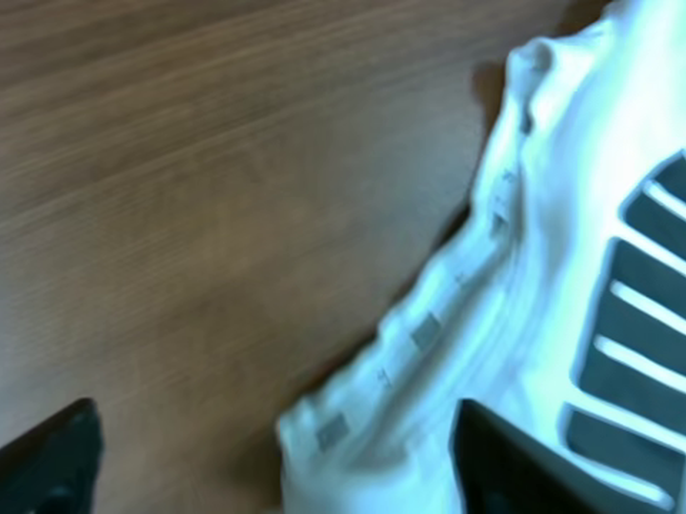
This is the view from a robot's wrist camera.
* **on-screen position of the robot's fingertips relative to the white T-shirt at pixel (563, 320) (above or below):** below
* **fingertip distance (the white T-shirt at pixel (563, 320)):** 7.1 in
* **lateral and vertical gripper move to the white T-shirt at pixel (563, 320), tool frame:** 5.3 in right / 1.9 in down
